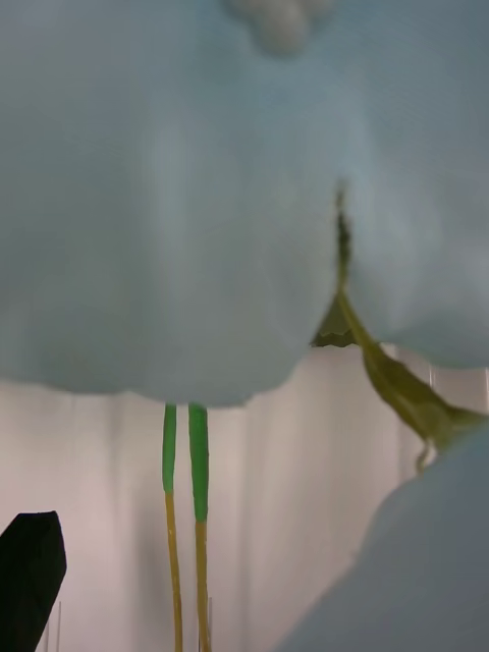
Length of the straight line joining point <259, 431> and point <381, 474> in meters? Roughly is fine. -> 0.06 metres.
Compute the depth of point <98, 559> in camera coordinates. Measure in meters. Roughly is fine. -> 0.16 metres.
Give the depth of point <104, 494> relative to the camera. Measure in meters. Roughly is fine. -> 0.17 metres.
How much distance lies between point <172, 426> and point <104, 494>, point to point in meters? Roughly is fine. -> 0.04 metres.
